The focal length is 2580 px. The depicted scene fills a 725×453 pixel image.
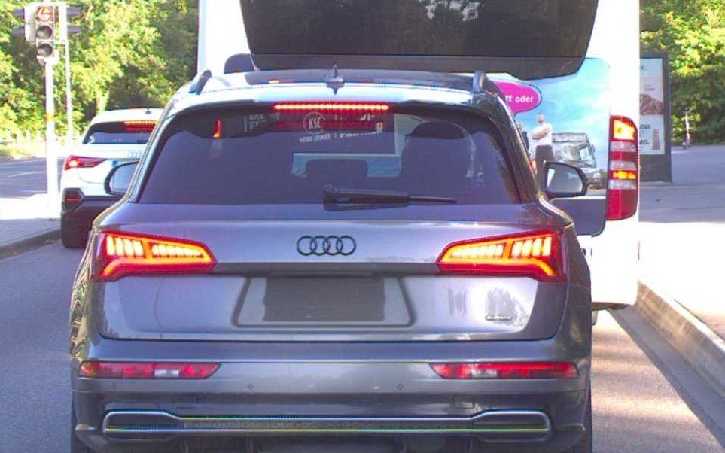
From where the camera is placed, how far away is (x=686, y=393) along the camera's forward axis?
44.6ft

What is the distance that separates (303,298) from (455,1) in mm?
5922

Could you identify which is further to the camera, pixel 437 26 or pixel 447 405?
pixel 437 26

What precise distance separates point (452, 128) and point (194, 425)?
1453 millimetres

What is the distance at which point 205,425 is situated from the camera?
8661 millimetres

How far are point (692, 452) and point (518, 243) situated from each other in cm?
269

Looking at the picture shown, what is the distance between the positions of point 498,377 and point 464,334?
0.18m

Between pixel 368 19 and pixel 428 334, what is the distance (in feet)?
19.4

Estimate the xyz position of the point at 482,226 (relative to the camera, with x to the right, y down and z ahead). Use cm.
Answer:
(41, 0, 877)

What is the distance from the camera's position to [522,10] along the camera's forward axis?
14.4 m

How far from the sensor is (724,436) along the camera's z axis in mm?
11912

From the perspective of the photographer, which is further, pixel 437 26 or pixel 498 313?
pixel 437 26

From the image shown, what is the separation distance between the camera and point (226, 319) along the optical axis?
8.75 meters

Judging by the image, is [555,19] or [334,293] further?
[555,19]

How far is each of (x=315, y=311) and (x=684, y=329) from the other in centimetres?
884

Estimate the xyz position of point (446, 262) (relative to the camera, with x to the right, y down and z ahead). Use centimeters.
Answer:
(28, 12, 871)

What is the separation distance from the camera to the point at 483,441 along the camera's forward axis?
8.63m

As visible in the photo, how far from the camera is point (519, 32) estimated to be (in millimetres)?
14397

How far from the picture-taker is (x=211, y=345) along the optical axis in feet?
28.7

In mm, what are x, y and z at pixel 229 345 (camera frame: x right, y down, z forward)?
(-444, 393, 8684)

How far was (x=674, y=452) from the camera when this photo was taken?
11.3m
